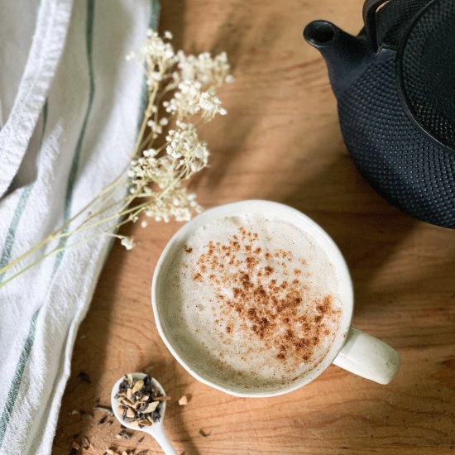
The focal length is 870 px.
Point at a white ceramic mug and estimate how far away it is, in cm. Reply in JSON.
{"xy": [342, 344], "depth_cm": 39.7}
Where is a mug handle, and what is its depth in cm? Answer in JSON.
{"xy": [368, 357], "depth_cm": 39.8}
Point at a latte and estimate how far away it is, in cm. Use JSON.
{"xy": [250, 301], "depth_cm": 41.2}
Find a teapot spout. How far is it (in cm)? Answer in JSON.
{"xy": [338, 52], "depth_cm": 39.6}
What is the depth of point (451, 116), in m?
0.385
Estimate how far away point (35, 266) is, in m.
0.454
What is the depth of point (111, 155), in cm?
46.8
